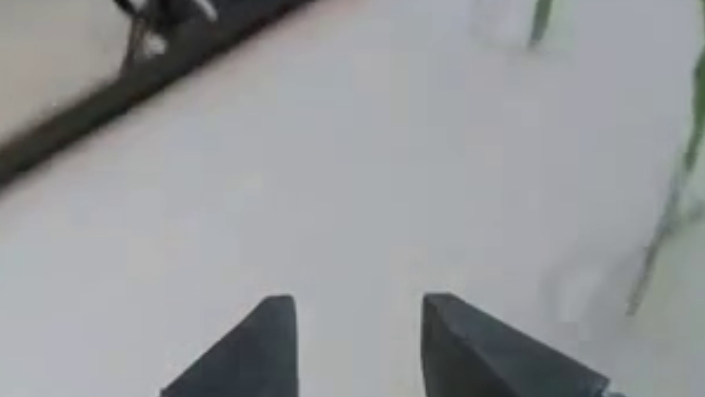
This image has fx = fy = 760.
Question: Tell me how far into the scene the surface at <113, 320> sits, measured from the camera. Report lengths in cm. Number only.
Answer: 40.7

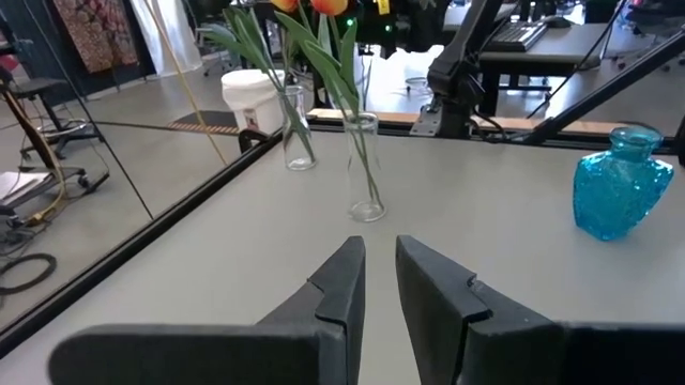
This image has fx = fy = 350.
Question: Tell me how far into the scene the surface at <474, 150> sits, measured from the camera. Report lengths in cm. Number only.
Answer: 62.8

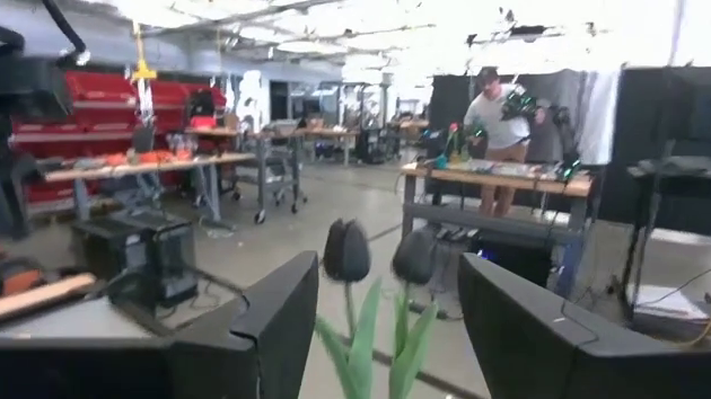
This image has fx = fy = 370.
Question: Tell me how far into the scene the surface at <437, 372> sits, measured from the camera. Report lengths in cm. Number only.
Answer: 176.7

